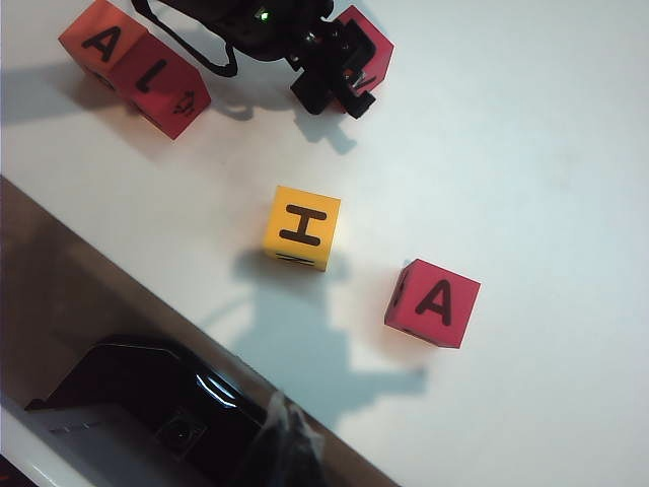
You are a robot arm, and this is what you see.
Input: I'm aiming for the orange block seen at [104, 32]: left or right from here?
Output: left
